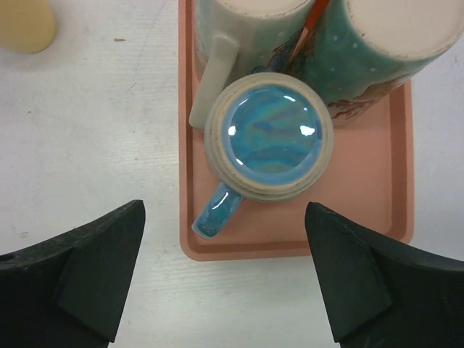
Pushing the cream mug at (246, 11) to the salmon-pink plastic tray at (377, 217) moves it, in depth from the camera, farther
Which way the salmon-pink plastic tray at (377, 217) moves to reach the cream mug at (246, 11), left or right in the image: left.
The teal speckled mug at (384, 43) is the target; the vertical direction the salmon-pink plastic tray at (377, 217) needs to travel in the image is up.
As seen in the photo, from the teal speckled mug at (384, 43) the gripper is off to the left.
